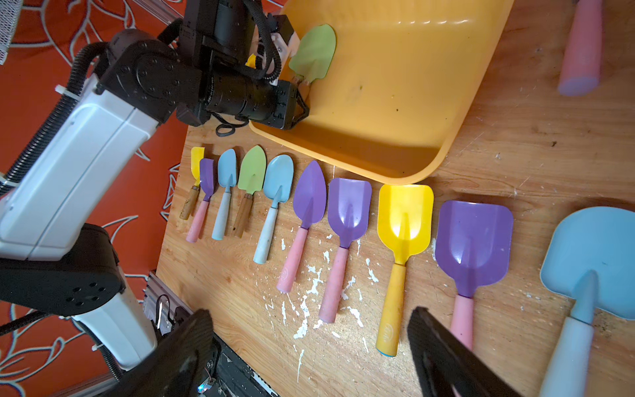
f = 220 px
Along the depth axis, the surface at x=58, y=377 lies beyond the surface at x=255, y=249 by 4.8 inches.
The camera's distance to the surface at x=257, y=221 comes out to 18.8 inches.
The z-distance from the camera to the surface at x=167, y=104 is 9.5 inches.
